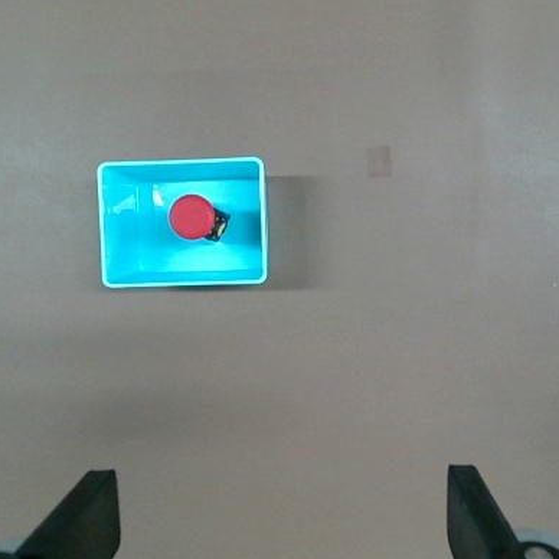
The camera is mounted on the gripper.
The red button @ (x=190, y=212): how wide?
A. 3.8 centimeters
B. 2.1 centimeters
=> A. 3.8 centimeters
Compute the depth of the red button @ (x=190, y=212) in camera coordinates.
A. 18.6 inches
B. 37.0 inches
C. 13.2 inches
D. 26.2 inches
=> A. 18.6 inches
